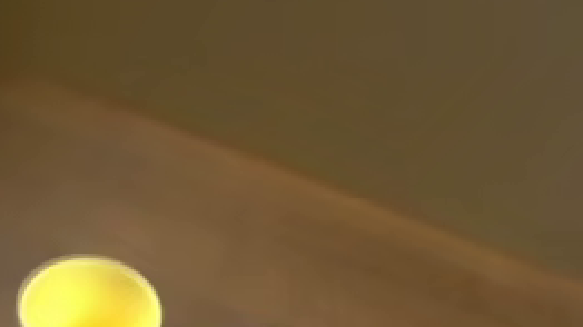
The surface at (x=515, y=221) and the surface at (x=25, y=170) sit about 17 inches from each other.
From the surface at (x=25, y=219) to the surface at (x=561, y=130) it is 17 inches.
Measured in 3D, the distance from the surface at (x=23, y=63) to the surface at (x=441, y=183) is 17 inches.
